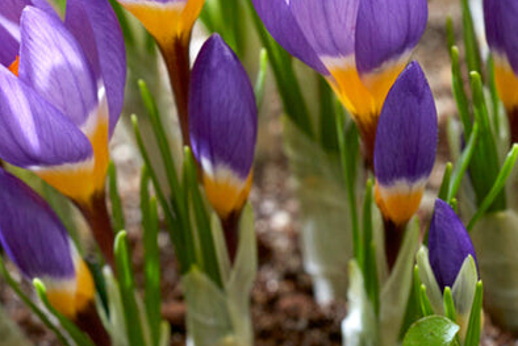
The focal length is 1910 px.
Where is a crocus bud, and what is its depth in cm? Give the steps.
Location: (222, 125)
Edge pixels: (214, 34), (229, 216)
Size in the image = √((229 - 214)² + (216 - 34)²) = 183 px
Physical size ≈ 3.7 cm
Depth = focal length · physical size / size in the image = 1910 · 3.7 / 183 = 38.6 cm
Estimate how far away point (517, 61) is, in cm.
39.6
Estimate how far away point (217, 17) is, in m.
0.49
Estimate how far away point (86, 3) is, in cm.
37.0
